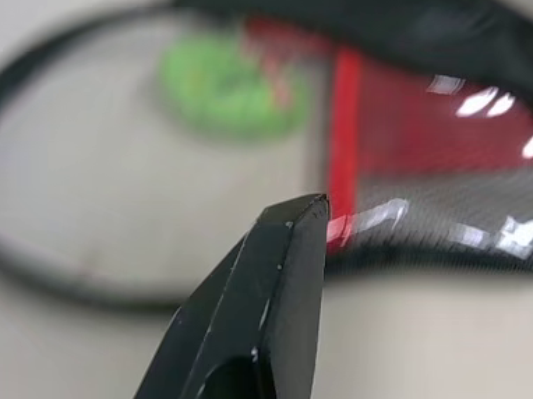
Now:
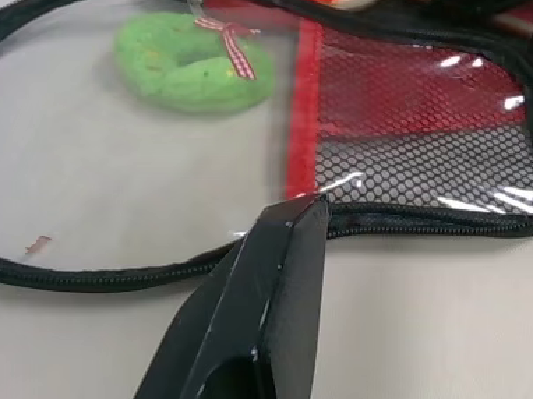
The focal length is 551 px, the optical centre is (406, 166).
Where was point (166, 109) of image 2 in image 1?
[207, 133]
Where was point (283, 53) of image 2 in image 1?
[320, 84]
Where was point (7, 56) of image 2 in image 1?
[55, 71]
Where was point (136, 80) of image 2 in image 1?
[180, 103]
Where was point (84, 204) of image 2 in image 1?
[129, 224]
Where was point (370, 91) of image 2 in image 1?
[403, 126]
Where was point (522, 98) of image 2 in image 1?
out of view
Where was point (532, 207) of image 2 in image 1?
out of view
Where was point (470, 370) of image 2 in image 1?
out of view
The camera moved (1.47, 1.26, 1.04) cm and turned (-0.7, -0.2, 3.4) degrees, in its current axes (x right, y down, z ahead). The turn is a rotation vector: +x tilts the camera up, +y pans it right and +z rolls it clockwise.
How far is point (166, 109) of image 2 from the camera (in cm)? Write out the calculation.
In image 1: (207, 133)
Lens distortion: small
With the camera's turn undone = (207, 133) rotated by (0.7, 0.2, -3.4) degrees = (207, 138)
Parallax in x = 207 − 166 = 41 px
Pixels from centre = 207 − 406 = -199 px
Depth = (focal length × move right − pixels from centre × move ahead) / parallax = (551 × 1.47 − (-199) × 1.04) / 41 = (809.97 − (-206.96)) / 41 = 1016.93 / 41 = 24.8 cm
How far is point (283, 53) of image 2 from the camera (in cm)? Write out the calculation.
In image 1: (320, 84)
Lens distortion: small
With the camera's turn undone = (320, 84) rotated by (0.7, 0.2, -3.4) degrees = (317, 82)
Parallax in x = 317 − 283 = 34 px
Pixels from centre = 317 − 406 = -89 px
Depth = (focal length × move right − pixels from centre × move ahead) / parallax = (551 × 1.47 − (-89) × 1.04) / 34 = (809.97 − (-92.56)) / 34 = 902.53 / 34 = 26.5 cm
